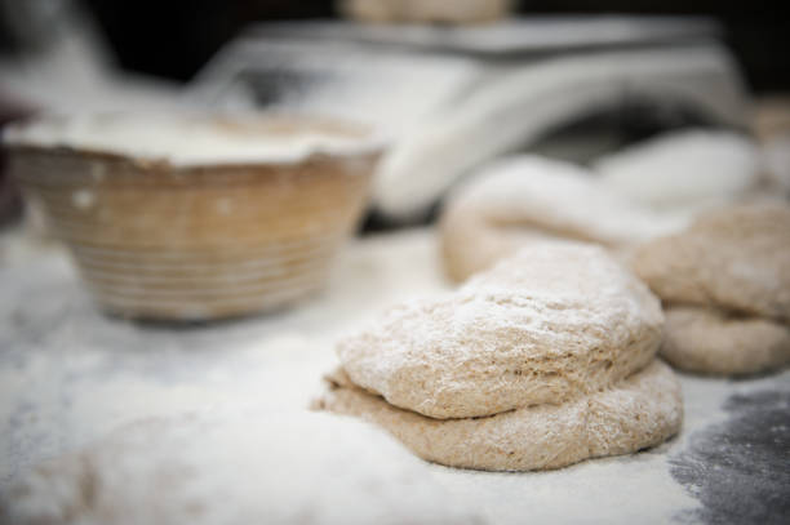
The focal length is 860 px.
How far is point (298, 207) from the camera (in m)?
0.53
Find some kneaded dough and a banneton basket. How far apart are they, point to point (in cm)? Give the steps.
Kneaded dough: at (533, 425), depth: about 39.9 cm
Banneton basket: at (198, 205), depth: about 50.4 cm
Offset across the image: about 21.1 cm
Depth offset = 50.4 - 39.9 = 10.5 cm
Total distance = sqrt(offset across the image^2 + depth offset^2) = sqrt(21.1^2 + 10.5^2) = 23.6 cm
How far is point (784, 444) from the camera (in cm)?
41.5
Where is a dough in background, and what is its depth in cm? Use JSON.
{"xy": [538, 214], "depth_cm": 56.6}
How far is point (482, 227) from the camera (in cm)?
57.9
